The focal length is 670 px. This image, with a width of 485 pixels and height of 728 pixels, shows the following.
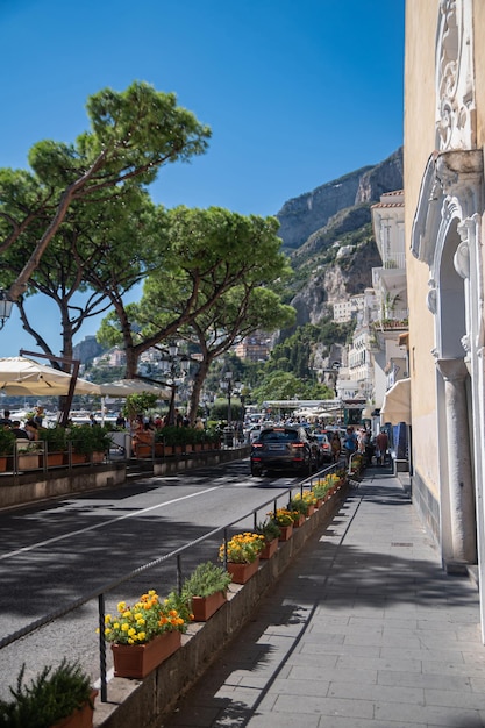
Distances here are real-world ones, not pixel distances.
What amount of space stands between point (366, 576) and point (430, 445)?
10.7 ft

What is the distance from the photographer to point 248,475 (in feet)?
77.6

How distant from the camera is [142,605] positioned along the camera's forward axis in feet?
13.5

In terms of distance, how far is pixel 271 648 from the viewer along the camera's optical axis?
5414 millimetres

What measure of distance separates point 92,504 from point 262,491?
5.08m

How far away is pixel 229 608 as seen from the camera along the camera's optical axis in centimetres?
555

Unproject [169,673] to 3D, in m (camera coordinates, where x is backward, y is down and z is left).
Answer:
(-4.12, 1.90, 0.45)

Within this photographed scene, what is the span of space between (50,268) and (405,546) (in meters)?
21.1

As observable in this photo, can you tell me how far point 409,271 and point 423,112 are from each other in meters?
5.42

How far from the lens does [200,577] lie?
205 inches

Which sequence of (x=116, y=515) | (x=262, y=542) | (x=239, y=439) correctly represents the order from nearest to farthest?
1. (x=262, y=542)
2. (x=116, y=515)
3. (x=239, y=439)

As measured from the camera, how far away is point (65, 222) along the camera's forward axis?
24094 mm

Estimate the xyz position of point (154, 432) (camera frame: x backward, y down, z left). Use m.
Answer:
(-23.73, 2.40, 3.12)

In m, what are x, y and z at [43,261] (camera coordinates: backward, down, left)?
(-26.81, -4.10, 7.93)

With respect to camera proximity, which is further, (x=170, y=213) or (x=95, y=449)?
(x=170, y=213)

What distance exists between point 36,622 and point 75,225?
23170 mm

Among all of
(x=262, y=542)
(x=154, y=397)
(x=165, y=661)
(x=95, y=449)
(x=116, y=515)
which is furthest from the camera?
(x=154, y=397)

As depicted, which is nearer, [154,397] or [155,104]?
[155,104]

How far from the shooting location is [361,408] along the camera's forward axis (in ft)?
194

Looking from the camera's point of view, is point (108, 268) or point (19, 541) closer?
point (19, 541)

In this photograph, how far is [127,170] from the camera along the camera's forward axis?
19.4 meters

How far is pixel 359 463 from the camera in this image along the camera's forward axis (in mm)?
22922

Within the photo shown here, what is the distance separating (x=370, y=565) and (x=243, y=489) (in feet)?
32.2
